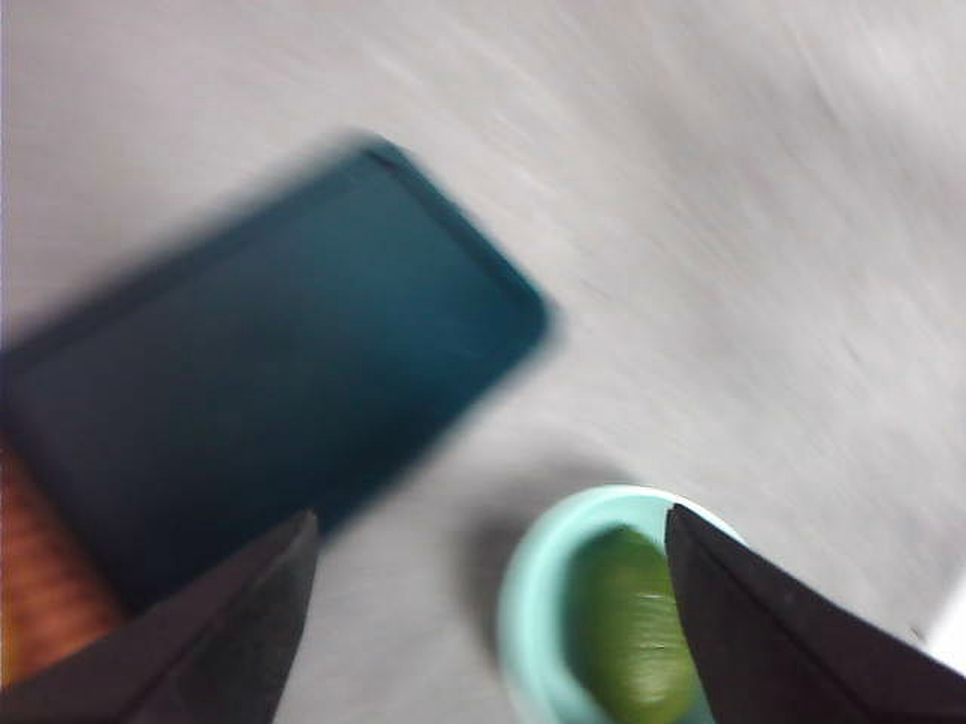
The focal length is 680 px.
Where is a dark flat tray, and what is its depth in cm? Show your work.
Location: (258, 379)
Edges: (52, 501), (499, 249)
Span in the image = √((499 − 52)² + (501 − 249)²) = 513 px
True span ≈ 24.2 cm
Depth = focal length × true span ÷ span in the image = 680 × 24.2 ÷ 513 = 32.1 cm
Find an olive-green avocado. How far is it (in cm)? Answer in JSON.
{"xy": [634, 625], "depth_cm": 28.3}
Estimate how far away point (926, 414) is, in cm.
41.4
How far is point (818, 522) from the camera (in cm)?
37.0
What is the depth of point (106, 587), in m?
0.28
